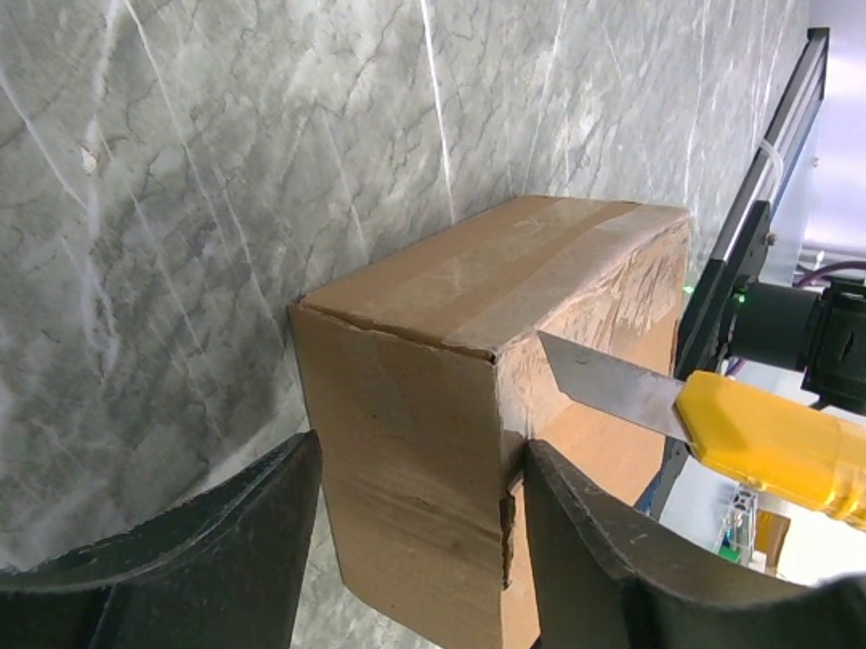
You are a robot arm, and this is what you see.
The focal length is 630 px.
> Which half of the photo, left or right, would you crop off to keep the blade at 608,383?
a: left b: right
a: left
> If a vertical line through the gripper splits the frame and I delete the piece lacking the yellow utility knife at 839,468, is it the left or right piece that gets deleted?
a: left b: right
a: left
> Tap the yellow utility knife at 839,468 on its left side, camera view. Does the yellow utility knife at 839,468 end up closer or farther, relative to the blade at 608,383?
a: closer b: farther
b: farther
